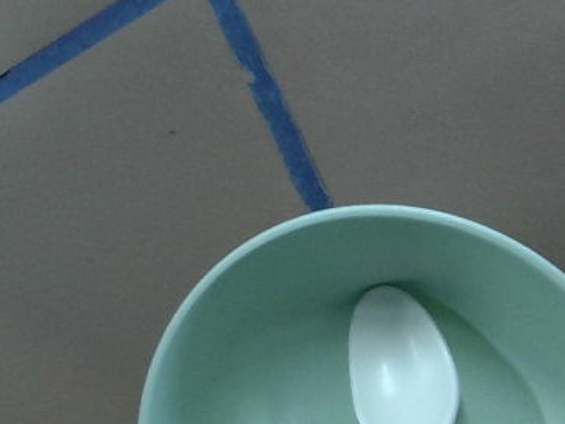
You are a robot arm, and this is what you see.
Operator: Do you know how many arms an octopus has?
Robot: Eight arms
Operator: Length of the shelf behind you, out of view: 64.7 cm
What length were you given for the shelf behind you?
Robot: 64.7 cm
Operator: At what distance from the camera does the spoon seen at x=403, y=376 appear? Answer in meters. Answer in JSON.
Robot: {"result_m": 0.217}
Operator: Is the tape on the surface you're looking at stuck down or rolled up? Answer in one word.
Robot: Stuck
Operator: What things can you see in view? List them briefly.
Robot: Green bowl, white spoon-like object, blue tape
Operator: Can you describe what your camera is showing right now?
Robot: A pale green bowl with a white, spoon-like object inside sits on a grey-brown surface marked with strips of blue tape.
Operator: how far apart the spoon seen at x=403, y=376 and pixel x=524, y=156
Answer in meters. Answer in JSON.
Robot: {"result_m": 0.078}
